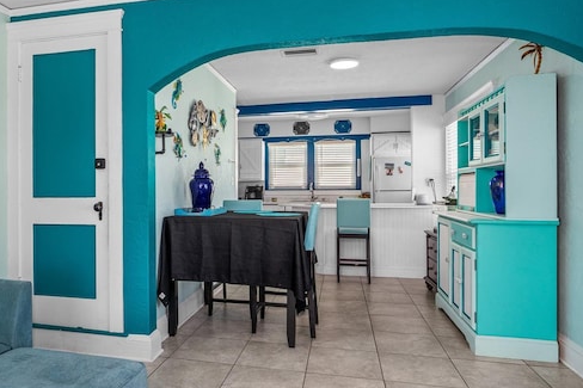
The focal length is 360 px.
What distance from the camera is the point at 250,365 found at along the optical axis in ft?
8.25

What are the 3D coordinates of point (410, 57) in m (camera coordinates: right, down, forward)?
(1.28, -1.47, 3.77)

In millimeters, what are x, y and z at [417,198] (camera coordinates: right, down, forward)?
(1758, 59, 4988)

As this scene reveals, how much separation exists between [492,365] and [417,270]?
7.61 ft

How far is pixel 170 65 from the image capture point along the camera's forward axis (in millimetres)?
2494

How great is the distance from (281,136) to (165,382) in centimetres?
536

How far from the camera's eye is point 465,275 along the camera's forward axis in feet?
9.37

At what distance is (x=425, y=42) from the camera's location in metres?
3.33

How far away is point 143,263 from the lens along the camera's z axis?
2.60m

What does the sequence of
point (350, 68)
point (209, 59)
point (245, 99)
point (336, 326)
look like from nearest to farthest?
point (209, 59) → point (336, 326) → point (350, 68) → point (245, 99)

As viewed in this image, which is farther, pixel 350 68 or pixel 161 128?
pixel 350 68

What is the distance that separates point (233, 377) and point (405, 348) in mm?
1300

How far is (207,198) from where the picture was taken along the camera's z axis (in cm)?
334

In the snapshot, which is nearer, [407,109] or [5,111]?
[5,111]

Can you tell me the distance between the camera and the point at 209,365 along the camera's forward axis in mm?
2523

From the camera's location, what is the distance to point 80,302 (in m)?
2.74

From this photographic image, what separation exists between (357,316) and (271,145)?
4.49 meters

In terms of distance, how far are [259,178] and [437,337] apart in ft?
16.0

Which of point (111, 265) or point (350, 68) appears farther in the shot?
point (350, 68)

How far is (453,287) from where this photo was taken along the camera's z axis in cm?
315

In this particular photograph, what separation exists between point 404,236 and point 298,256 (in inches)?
101

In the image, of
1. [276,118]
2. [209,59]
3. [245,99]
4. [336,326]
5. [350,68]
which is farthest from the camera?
[276,118]

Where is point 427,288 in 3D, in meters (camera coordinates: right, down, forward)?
(1.61, 1.11, 4.30)
